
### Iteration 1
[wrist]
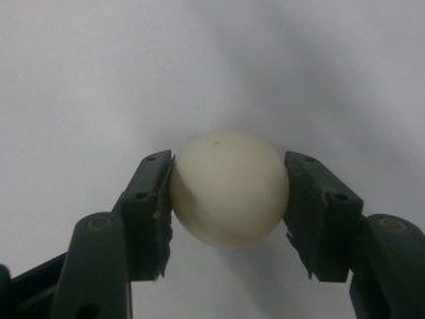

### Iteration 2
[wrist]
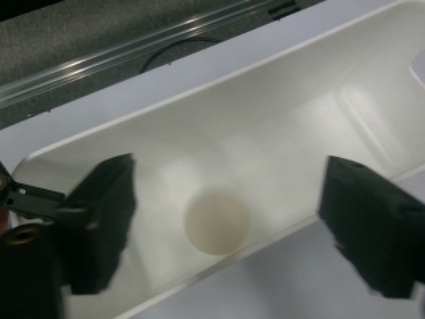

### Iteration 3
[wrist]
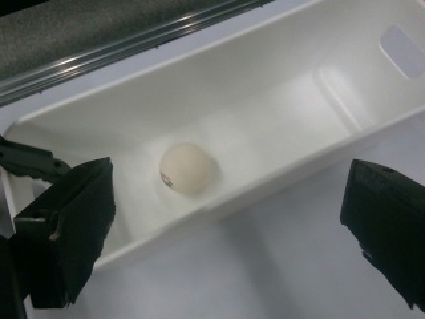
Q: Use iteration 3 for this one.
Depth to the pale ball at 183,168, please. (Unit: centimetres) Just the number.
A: 25.2
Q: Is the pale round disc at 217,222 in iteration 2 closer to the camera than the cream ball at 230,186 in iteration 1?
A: No
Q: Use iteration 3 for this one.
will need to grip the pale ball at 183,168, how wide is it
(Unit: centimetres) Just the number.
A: 4.8
